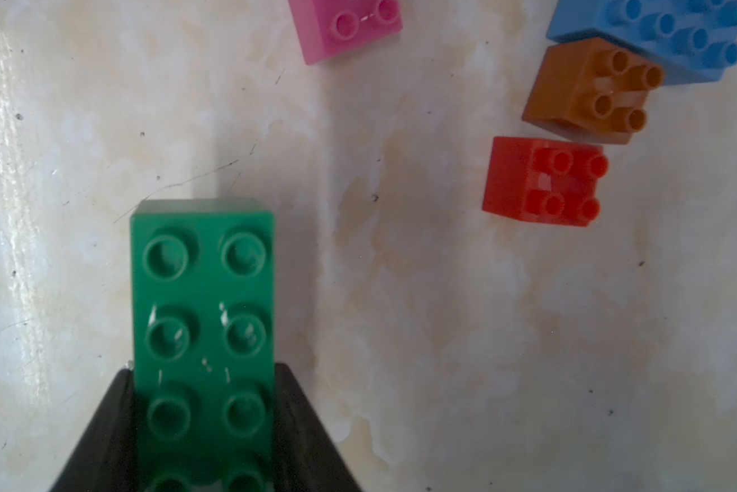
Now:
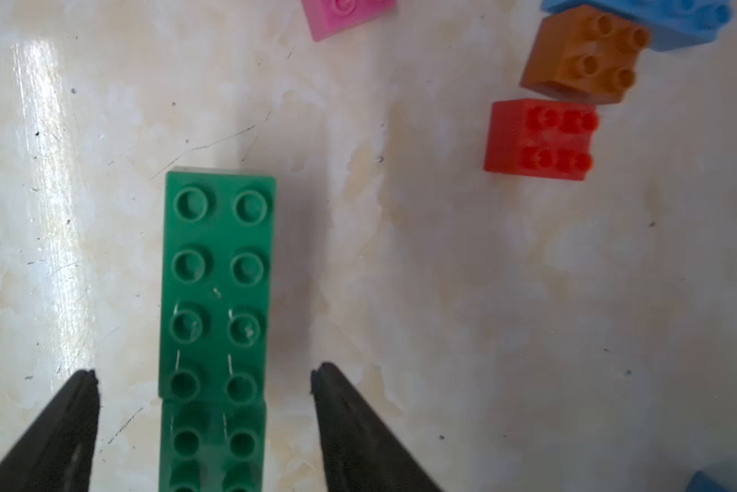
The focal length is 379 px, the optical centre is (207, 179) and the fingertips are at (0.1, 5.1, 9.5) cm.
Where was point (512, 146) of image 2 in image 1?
[516, 188]
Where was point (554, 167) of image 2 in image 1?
[561, 213]
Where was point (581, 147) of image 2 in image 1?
[589, 193]
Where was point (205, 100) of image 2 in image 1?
[179, 130]
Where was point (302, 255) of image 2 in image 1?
[290, 304]
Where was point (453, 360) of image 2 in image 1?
[442, 410]
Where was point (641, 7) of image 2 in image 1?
[653, 42]
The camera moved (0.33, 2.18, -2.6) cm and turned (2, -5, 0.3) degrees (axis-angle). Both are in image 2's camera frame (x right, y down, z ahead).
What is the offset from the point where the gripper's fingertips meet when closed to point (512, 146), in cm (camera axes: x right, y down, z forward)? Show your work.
In image 1: (516, 188)
Lens distortion: small
Corrected for the turn = (516, 188) rotated by (-2, 5, -0.3) degrees = (576, 201)
Disparity in x = 576 - 512 = 64 px
Pixels from centre = 576 - 207 = 369 px
Depth = (focal length * move right - pixels from centre * move ahead) / disparity = (379 * 0.33 - 369 * (-2.6)) / 64 = (125.07 - (-959.4)) / 64 = 1084.47 / 64 = 16.9 cm
Right of the camera ~ 13.7 cm
Down from the camera ~ -1.3 cm
From the fingertips = (right, down, depth) - fingertips = (13.7, -1.3, 16.9) - (0.1, 5.1, 9.5) = (13.6, -6.4, 7.4) cm
Between the fingers? no
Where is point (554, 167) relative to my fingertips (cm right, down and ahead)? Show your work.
In image 1: (561, 213)
Lens distortion: small
Corrected for the turn = (561, 213) rotated by (-2, 5, -0.3) degrees = (630, 228)
Disparity in x = 630 - 554 = 76 px
Pixels from centre = 630 - 207 = 423 px
Depth = (focal length * move right - pixels from centre * move ahead) / disparity = (379 * 0.33 - 423 * (-2.6)) / 76 = (125.07 - (-1099.8)) / 76 = 1224.87 / 76 = 16.1 cm
Right of the camera = (x - centre x) * depth / focal length = (554 - 207) * 16.1 / 379 = 14.7 cm
Down from the camera = (y - centre y) * depth / focal length = (167 - 179) * 16.1 / 379 = -0.5 cm
From the fingertips = (right, down, depth) - fingertips = (14.7, -0.5, 16.1) - (0.1, 5.1, 9.5) = (14.6, -5.6, 6.6) cm
Between the fingers? no
